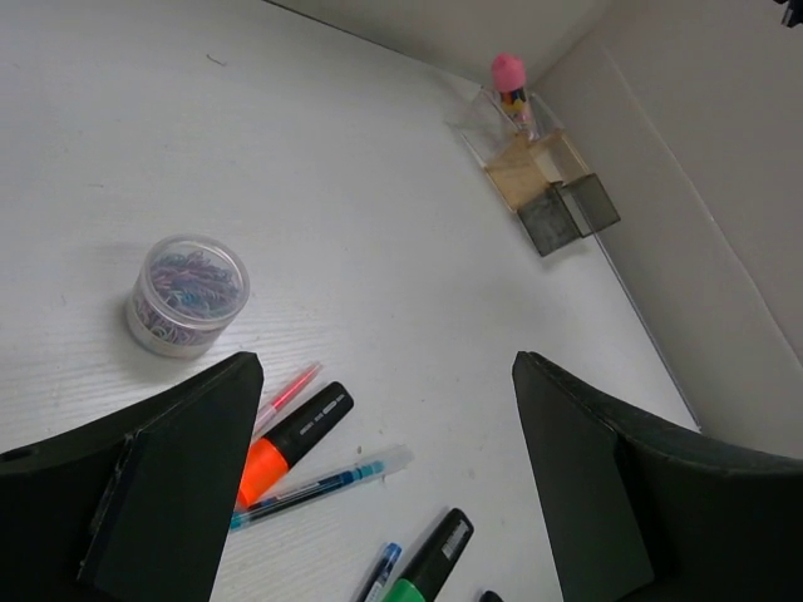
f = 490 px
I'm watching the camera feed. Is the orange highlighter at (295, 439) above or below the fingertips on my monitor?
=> Below.
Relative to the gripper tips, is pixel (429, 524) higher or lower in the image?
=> Lower.
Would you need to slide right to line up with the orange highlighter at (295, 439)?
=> No.
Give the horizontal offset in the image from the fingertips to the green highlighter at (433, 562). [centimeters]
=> Right by 2.5 cm.
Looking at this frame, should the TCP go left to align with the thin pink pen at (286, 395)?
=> Yes.
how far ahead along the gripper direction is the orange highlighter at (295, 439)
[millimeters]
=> 46 mm.
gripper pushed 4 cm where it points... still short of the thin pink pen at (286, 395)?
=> Yes.
